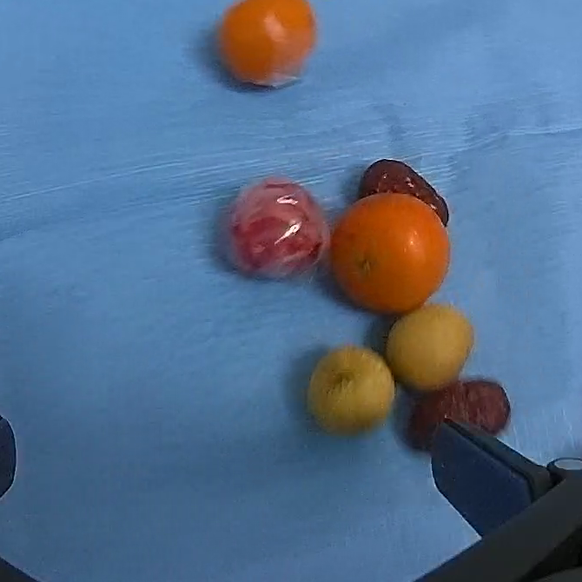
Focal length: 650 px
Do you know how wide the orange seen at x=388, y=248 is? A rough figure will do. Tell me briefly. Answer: Looks like 4 cm.
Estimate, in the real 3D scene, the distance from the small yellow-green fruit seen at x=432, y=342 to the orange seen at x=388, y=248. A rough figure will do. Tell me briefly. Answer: Somewhere around 3 cm.
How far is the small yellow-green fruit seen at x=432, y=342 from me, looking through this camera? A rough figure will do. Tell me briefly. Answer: Looks like 19 cm.
